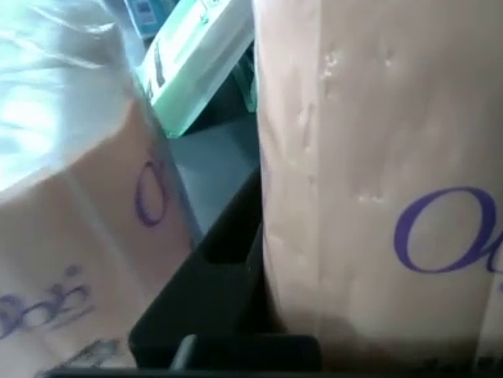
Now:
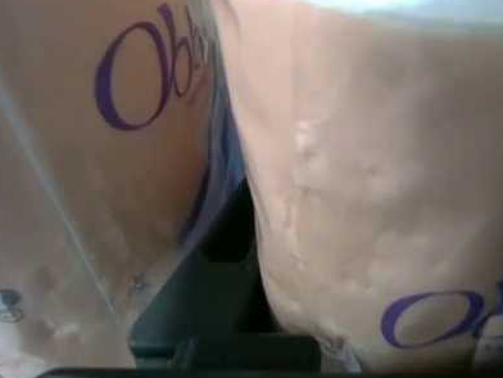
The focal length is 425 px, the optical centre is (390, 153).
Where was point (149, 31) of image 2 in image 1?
[151, 167]
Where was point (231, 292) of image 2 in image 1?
on the gripper
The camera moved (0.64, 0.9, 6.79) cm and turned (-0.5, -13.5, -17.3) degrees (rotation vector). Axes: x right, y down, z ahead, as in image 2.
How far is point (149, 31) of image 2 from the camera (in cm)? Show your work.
In image 1: (151, 167)
Lens distortion: small
With the camera's turn undone = (151, 167) rotated by (0.5, 13.5, 17.3) degrees = (274, 111)
Shift in x = 274 - 149 = 125 px
Pixels from centre = 274 - 390 = -116 px
Depth = (focal length * move right - pixels from centre * move ahead) / shift = (425 * 0.64 - (-116) * 6.79) / 125 = (272 - (-787.64)) / 125 = 1059.64 / 125 = 8.5 cm
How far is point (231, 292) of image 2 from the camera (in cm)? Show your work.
In image 1: it moves with the camera, so can't triangulate
Estimated depth ≈ 7.6 cm
